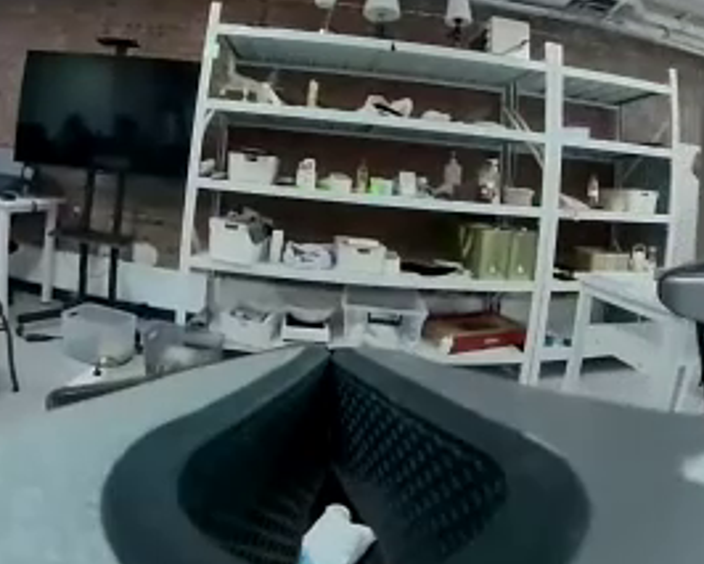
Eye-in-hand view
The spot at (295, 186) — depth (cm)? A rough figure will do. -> Roughly 199 centimeters.
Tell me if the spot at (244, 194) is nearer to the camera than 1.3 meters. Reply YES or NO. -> NO.
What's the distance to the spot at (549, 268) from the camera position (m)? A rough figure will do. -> Roughly 2.19 meters.
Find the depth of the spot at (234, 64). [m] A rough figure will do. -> Roughly 2.22 meters.
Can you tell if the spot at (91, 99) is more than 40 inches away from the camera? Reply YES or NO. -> YES.
